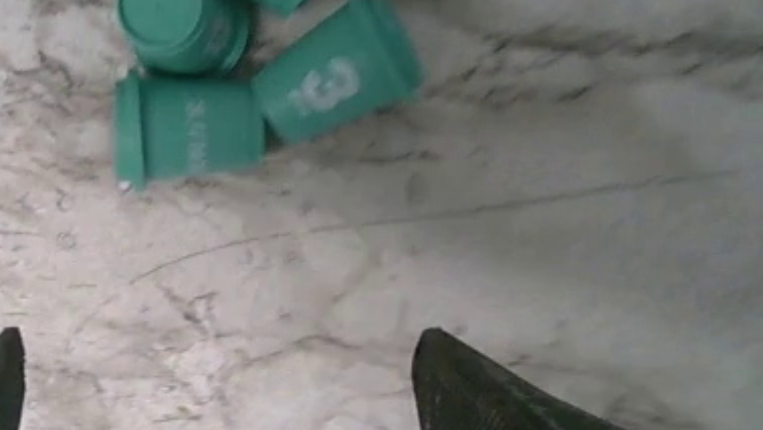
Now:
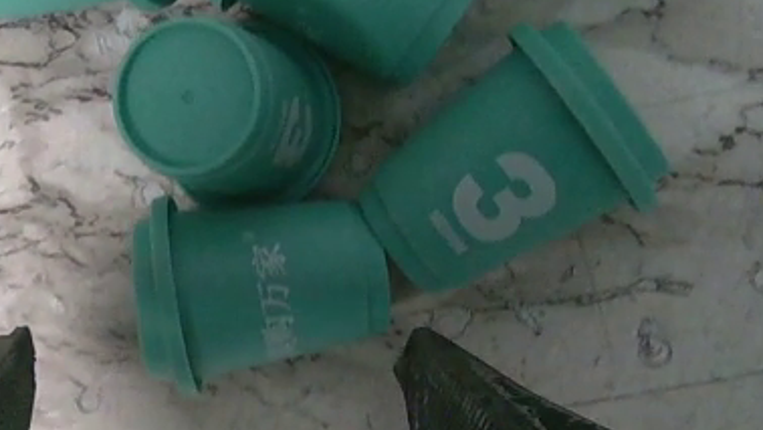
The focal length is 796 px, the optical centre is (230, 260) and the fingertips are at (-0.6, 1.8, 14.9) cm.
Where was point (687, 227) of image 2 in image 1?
[440, 121]
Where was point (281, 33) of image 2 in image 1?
out of view
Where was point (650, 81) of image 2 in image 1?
[429, 34]
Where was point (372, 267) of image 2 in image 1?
[254, 122]
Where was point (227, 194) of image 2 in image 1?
[175, 73]
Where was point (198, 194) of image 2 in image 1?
[156, 71]
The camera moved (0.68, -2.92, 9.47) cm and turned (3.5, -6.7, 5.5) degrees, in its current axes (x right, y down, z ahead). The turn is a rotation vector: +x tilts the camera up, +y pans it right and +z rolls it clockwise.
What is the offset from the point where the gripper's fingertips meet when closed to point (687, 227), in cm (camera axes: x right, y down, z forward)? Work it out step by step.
In image 1: (440, 121)
Lens distortion: small
Corrected for the turn = (440, 121) rotated by (-3.5, 6.7, -5.5) degrees = (528, 142)
Disparity in x = 528 − 687 = -159 px
Pixels from centre = 528 − 230 = 298 px
Depth = (focal length × move right − pixels from centre × move ahead) ÷ disparity = (796 × 0.68 − 298 × 9.47) ÷ (-159) = (541.28 − 2822.06) ÷ (-159) = -2280.78 ÷ (-159) = 14.3 cm
Right of the camera = (x − centre x) × depth ÷ focal length = (687 − 230) × 14.3 ÷ 796 = 8.2 cm
Down from the camera = (y − centre y) × depth ÷ focal length = (227 − 260) × 14.3 ÷ 796 = -0.6 cm
From the fingertips = (right, down, depth) − fingertips = (8.2, -0.6, 14.3) − (-0.6, 1.8, 14.9) = (8.8, -2.4, -0.6) cm
Between the fingers? no
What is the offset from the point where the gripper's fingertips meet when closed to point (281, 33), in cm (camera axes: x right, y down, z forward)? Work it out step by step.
In image 1: out of view, so can't triangulate
Depth by eye ≈ 14.3 cm
Right of the camera = (x − centre x) × depth ÷ focal length = (281 − 230) × 14.3 ÷ 796 = 0.9 cm
Down from the camera = (y − centre y) × depth ÷ focal length = (33 − 260) × 14.3 ÷ 796 = -4.1 cm
From the fingertips = (right, down, depth) − fingertips = (0.9, -4.1, 14.3) − (-0.6, 1.8, 14.9) = (1.5, -5.9, -0.6) cm
Between the fingers? no
